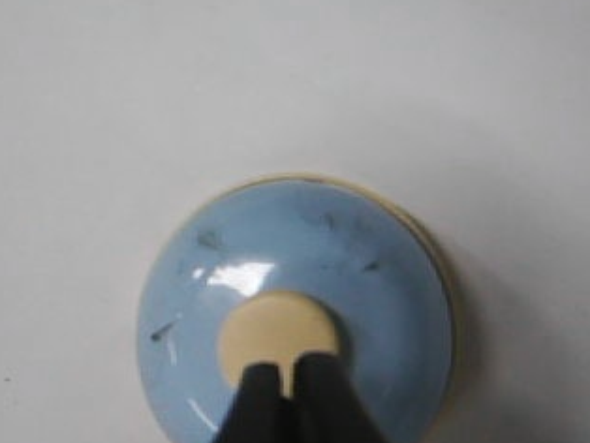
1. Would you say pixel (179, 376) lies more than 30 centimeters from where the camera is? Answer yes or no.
no
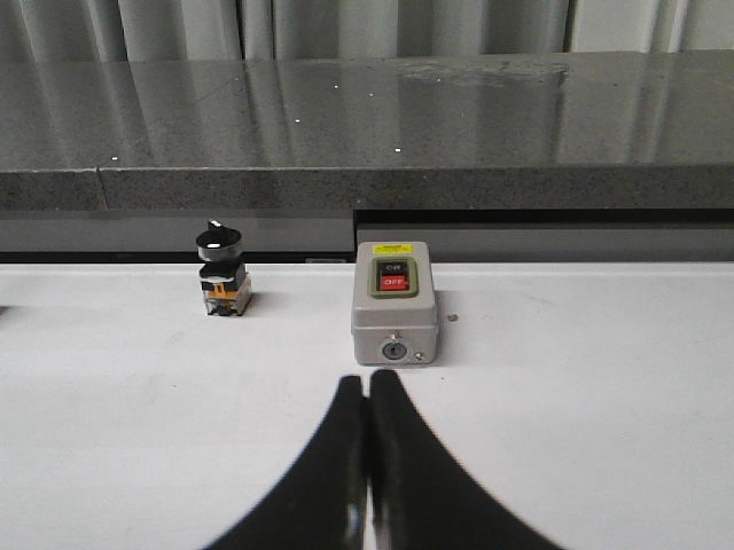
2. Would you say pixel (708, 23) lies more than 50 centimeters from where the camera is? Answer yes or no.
yes
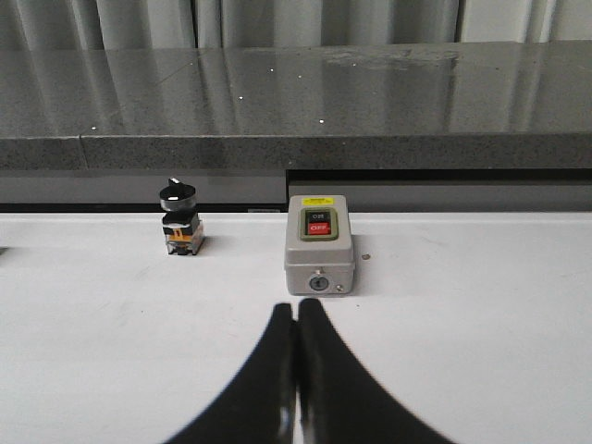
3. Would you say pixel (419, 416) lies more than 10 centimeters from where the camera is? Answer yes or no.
yes
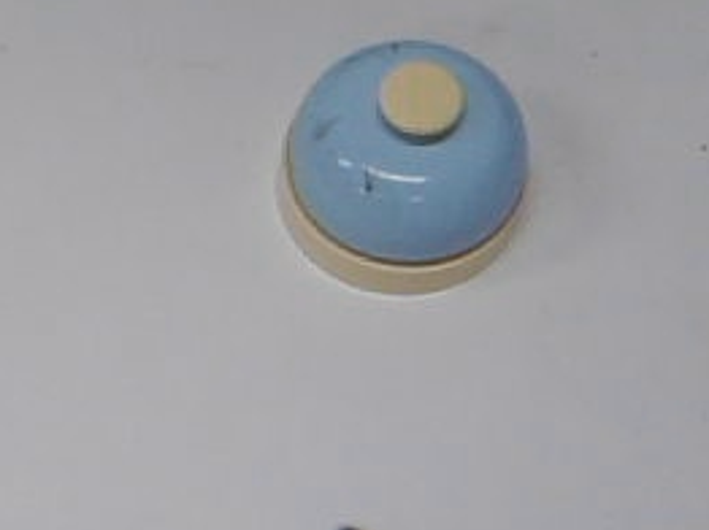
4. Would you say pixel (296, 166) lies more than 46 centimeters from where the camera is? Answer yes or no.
no
